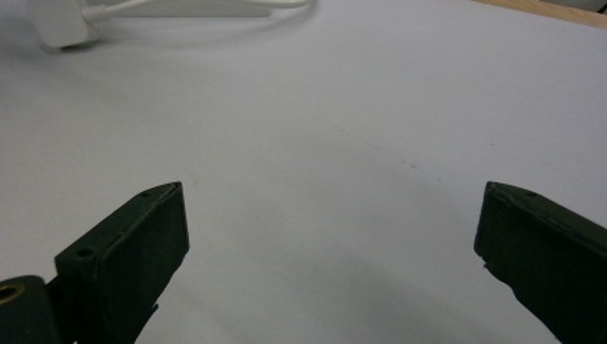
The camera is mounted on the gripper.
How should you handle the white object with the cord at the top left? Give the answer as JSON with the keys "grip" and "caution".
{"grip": "hold the solid white body gently rather than the cord", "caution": "avoid pulling or snagging the cord"}

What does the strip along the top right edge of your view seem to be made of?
Wood, or something wood-look

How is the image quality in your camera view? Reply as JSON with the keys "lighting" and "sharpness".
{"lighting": "dim and slightly uneven, with soft shadows", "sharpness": "somewhat soft and grainy"}

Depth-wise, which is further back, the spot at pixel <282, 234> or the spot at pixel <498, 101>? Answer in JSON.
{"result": "spot at pixel <498, 101>"}

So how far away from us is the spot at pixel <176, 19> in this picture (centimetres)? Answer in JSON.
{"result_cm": 27.9}

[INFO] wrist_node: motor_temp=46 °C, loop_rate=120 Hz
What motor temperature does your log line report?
The log line reports a motor temperature of 46 °C.

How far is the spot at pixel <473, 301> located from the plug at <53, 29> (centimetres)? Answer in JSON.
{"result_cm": 32.0}

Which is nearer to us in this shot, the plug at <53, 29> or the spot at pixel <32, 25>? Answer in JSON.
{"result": "plug at <53, 29>"}

